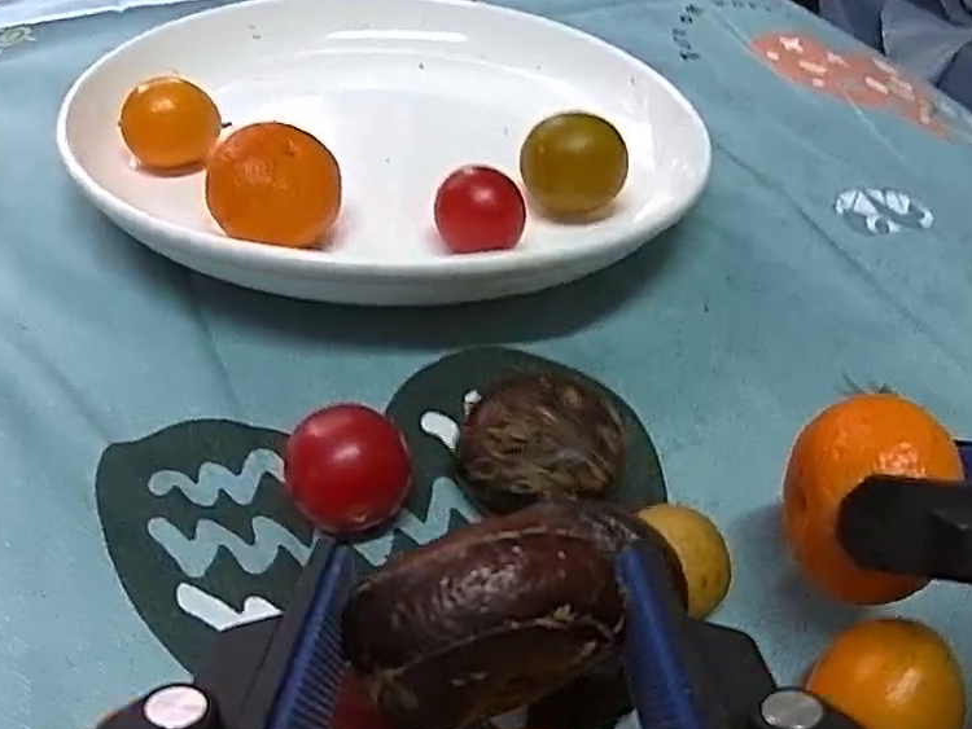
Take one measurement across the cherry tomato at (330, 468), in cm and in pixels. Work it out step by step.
True span ≈ 2.9 cm
Opposite edges: (284, 468), (410, 468)
Span in pixels = 410 - 284 = 126 px
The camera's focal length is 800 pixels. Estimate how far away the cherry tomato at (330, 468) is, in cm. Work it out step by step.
Distance = focal length · true span / span in pixels = 800 · 2.9 / 126 = 18.4 cm
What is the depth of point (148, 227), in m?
0.210
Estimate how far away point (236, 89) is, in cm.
34.4
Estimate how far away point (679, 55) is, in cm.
43.1
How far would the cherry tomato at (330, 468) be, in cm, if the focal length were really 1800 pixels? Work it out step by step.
Distance = focal length · true span / span in pixels = 1800 · 2.9 / 126 = 41.4 cm
